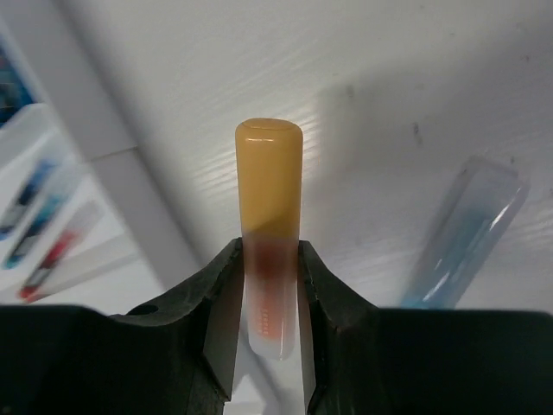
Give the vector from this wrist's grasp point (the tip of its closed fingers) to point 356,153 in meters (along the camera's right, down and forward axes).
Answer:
(0.044, -0.046, 0.030)

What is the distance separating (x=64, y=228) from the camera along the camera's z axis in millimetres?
270

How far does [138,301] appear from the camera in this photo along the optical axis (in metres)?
0.270

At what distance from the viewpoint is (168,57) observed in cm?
19.8

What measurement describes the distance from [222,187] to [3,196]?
8.25 inches

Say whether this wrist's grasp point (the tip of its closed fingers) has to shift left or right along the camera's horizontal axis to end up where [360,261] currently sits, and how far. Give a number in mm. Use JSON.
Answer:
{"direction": "right", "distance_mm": 51}

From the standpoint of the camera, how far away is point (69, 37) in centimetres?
20.0

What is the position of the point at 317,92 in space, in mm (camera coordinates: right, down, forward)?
(17, -58, 176)

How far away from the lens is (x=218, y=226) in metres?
0.224

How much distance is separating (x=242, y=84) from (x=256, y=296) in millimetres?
115

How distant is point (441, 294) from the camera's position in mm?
181

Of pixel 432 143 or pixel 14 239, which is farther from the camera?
pixel 14 239

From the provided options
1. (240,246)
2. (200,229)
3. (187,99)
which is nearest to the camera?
(240,246)

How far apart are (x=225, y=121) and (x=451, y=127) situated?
121 mm

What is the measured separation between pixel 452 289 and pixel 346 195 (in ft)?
0.250

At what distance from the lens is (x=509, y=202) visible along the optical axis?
162mm

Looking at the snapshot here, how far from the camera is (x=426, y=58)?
155 mm

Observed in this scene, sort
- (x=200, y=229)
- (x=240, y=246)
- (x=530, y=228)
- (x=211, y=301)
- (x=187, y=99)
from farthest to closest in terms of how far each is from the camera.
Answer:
1. (x=200, y=229)
2. (x=187, y=99)
3. (x=530, y=228)
4. (x=240, y=246)
5. (x=211, y=301)

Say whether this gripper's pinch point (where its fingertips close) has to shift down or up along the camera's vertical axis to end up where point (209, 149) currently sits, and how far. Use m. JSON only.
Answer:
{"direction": "up", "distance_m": 0.053}

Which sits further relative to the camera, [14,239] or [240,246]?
[14,239]

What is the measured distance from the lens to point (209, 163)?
0.211m

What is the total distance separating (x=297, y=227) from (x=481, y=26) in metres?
0.118

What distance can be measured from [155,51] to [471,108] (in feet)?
0.573

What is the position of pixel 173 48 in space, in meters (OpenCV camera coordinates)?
(-0.064, -0.090, 0.195)

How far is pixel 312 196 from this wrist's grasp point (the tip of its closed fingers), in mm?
56

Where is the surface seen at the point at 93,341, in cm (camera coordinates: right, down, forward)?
(-2.2, 1.5, 3.8)

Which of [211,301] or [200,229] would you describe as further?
[200,229]
